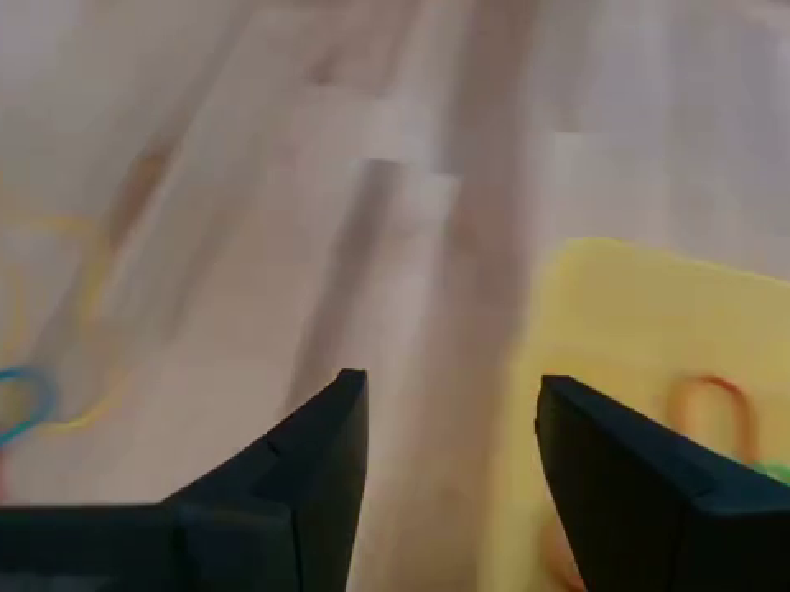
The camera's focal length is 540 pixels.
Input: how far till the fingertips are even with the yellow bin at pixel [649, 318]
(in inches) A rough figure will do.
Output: roughly 3 in
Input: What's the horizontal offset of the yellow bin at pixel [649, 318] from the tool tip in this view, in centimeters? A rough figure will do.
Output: 8 cm to the right
